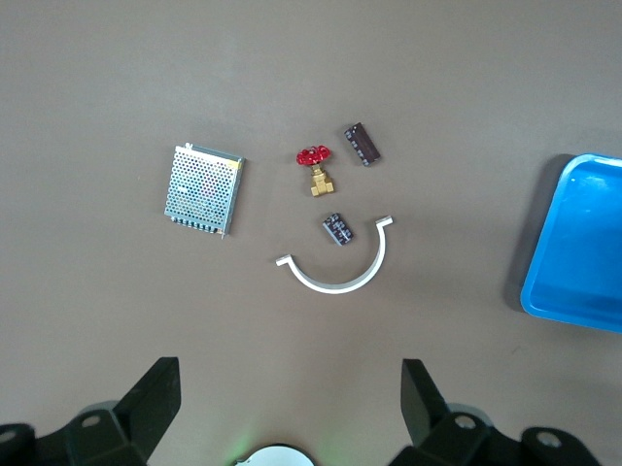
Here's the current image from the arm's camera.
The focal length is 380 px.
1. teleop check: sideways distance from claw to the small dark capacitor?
Right by 4.7 centimeters.
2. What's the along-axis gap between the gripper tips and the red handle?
41.2 centimeters.
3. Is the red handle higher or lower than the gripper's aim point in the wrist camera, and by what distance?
Up by 14.9 centimeters.
